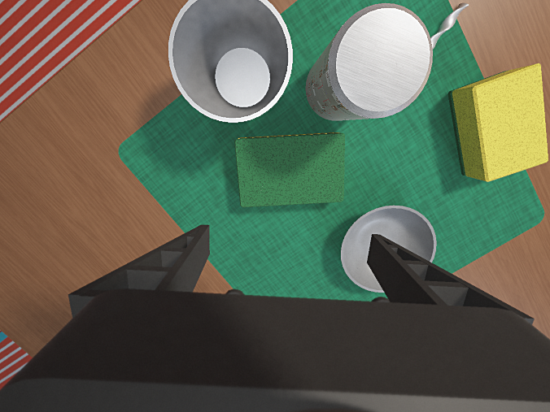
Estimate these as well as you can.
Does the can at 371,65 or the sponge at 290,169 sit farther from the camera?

sponge

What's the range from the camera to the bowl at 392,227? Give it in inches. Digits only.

12.9

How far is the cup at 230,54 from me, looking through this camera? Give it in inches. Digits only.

10.6

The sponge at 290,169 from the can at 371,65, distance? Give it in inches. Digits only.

5.2

